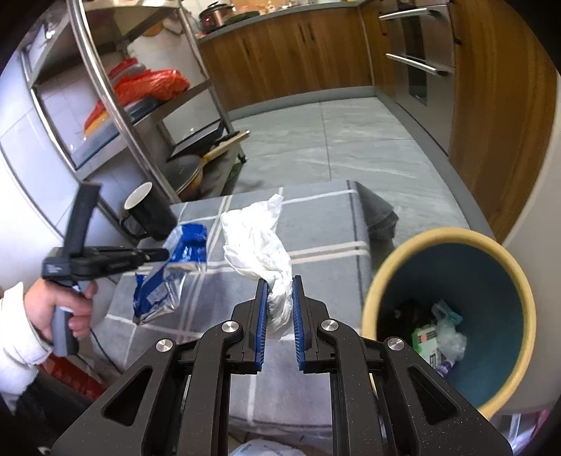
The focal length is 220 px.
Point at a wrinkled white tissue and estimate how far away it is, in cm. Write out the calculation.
Position in the image: (254, 250)
Edges: (235, 271), (291, 264)
Apparent size = √((291 - 235)² + (271 - 264)²) = 56 px
Real size ≈ 3.7 cm
Distance from the camera = focal length × real size / apparent size = 220 × 3.7 / 56 = 14.5 cm
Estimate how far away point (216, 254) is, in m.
0.372
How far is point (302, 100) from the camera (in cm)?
142.3
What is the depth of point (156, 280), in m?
0.246
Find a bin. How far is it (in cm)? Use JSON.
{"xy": [458, 266], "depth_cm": 24.6}
